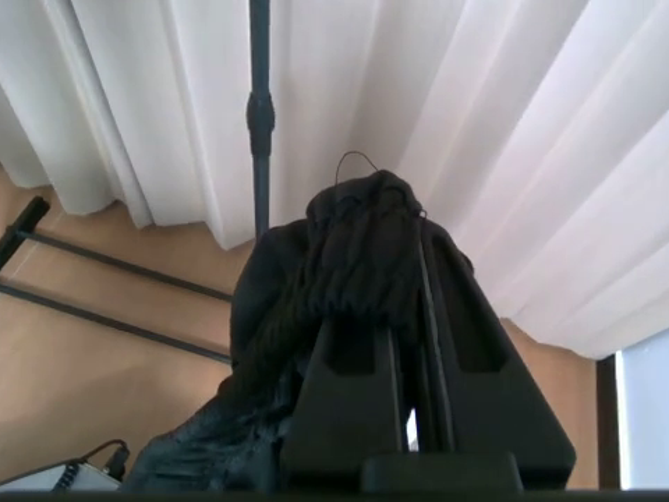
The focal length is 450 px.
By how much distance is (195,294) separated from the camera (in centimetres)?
130.0

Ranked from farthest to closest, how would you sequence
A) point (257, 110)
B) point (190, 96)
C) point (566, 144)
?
point (190, 96) > point (566, 144) > point (257, 110)

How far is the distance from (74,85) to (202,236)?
1.725 ft

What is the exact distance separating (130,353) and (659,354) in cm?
136.2

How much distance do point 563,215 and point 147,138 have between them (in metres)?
0.915

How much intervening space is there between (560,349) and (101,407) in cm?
127.9

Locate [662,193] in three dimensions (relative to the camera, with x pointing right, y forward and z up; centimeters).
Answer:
(57.7, 75.9, 10.2)

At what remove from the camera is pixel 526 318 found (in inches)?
49.90

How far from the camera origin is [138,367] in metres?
1.182

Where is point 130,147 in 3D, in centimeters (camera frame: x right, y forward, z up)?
(-46.3, 106.4, 23.7)

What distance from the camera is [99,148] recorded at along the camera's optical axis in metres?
1.157

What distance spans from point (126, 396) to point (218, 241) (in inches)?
18.14

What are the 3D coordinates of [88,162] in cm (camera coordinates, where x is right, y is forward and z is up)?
(-63.5, 121.6, 23.0)

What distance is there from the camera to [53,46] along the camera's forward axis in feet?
3.028

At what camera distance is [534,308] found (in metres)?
1.209

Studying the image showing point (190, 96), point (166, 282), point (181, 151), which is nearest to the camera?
point (190, 96)

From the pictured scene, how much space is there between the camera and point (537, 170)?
0.805 m

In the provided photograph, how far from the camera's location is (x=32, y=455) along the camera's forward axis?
105.4 centimetres

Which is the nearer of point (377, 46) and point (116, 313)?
point (377, 46)

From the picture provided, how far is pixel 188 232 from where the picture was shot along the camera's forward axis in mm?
1402

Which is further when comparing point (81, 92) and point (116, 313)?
point (116, 313)

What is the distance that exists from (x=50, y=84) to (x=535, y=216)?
105.6 centimetres

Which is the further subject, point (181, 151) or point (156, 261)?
point (156, 261)
